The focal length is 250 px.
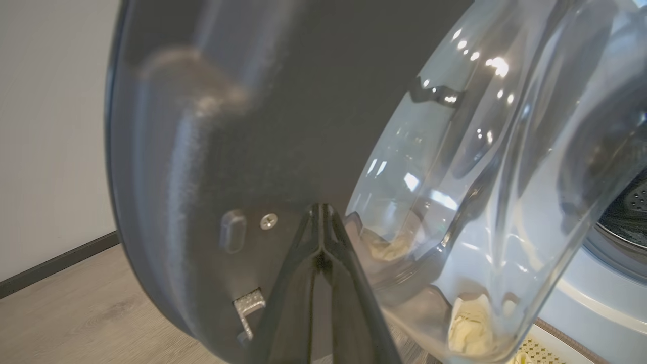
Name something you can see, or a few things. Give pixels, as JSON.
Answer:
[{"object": "screw", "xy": [268, 221]}]

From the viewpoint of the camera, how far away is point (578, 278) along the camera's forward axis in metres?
0.383

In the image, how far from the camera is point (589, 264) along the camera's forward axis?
0.366 meters
